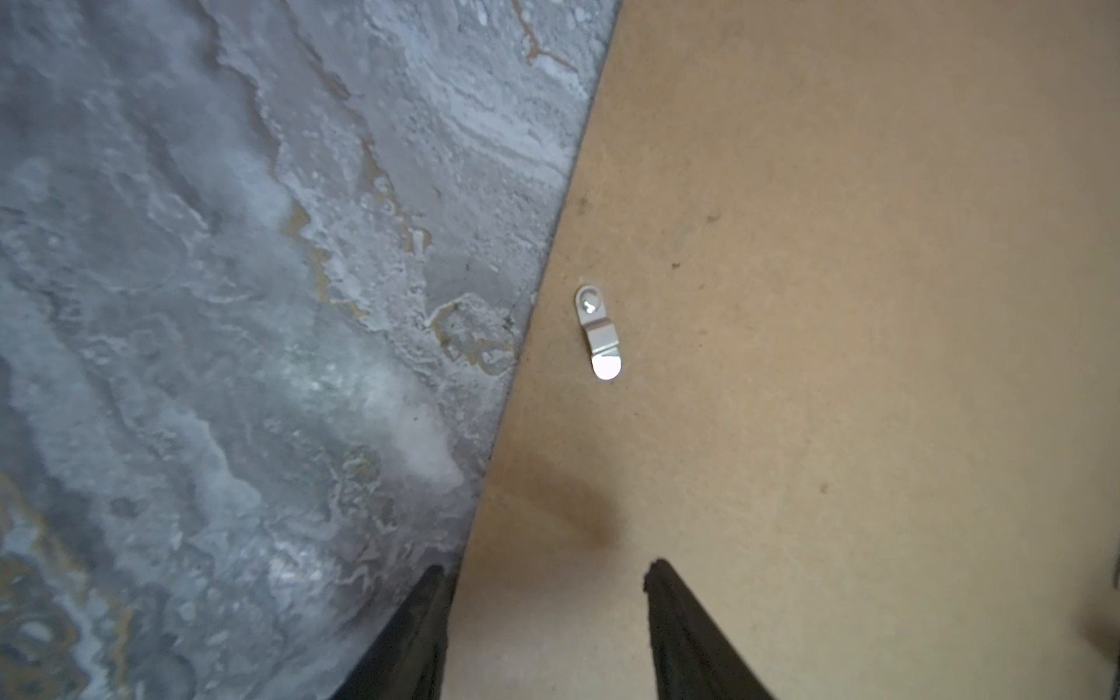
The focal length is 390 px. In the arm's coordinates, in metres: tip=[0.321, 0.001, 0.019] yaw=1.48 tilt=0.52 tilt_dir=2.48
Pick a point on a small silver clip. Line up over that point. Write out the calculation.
Small silver clip: at (599, 333)
Spot straight below the gripper: (535, 569)
Offset right in the picture: about 0.017 m
Offset up in the picture: about 0.057 m
Picture right, in the arm's axes = (cos(yaw), sin(yaw)) = (cos(1.48), sin(1.48)) = (0.091, 0.996)
Picture up, in the arm's axes = (-sin(yaw), cos(yaw)) = (-0.996, 0.091)
Move = offset right * picture right + offset up * picture up = 0.017 * (0.091, 0.996) + 0.057 * (-0.996, 0.091) = (-0.055, 0.022) m
New position = tip + move = (0.321, 0.001) + (-0.055, 0.022) = (0.266, 0.023) m
Distance to move = sqrt((-0.055)^2 + 0.022^2) = 0.059 m
Lined up to begin with (within 0.02 m)? 0.059 >= 0.02, so no
